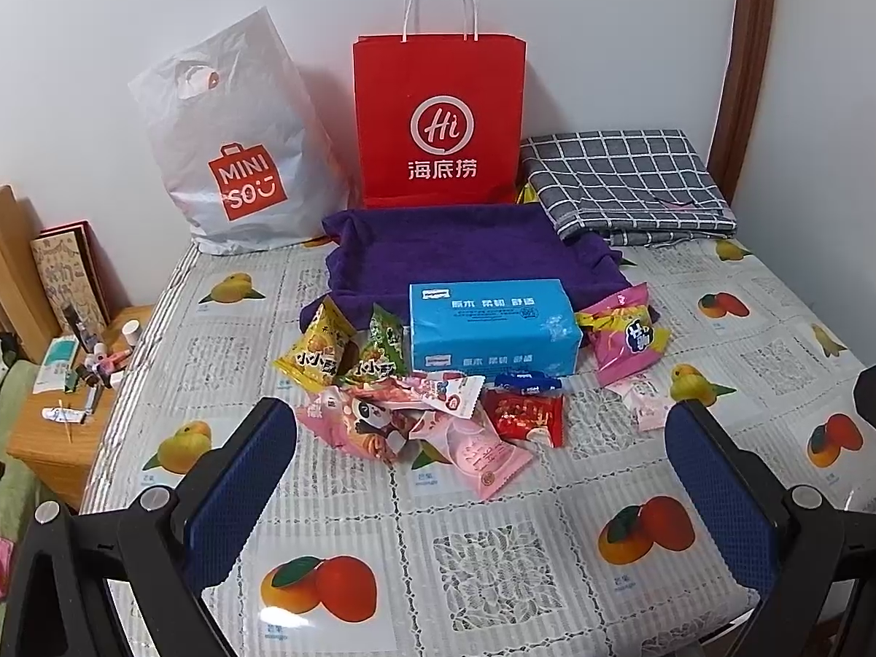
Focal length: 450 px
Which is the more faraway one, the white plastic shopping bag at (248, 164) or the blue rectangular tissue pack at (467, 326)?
It would be the white plastic shopping bag.
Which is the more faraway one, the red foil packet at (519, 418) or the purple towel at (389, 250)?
It would be the purple towel.
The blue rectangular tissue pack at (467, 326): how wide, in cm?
Maybe 9.1 centimeters.
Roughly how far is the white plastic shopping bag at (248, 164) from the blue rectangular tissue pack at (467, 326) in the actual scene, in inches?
I get 14.1 inches.
